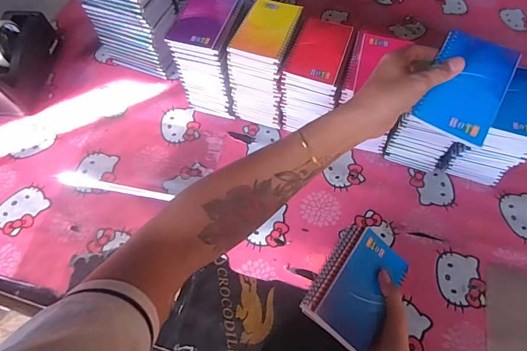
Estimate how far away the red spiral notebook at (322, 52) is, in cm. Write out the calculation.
Opposite edges: (325, 20), (311, 80)
Physical span ≈ 9.8 cm
Span in pixels = √((325 − 311)² + (80 − 20)²) = 62 px
Focal length ≈ 380 px
Distance from the camera = focal length × physical span / span in pixels = 380 × 9.8 / 62 = 60.1 cm
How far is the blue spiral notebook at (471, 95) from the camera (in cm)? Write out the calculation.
Opposite edges: (488, 41), (446, 134)
Physical span ≈ 11.4 cm
Span in pixels = √((488 − 446)² + (134 − 41)²) = 102 px
Distance from the camera = focal length × physical span / span in pixels = 380 × 11.4 / 102 = 42.5 cm
